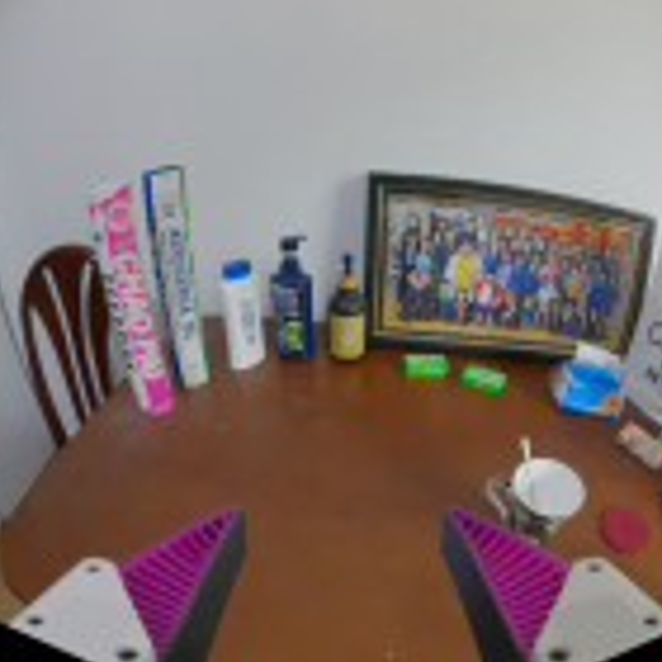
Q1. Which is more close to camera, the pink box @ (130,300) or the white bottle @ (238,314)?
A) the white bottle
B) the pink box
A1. B

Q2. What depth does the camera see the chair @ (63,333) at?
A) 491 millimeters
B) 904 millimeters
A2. B

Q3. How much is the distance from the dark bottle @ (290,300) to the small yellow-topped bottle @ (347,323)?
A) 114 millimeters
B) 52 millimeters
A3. A

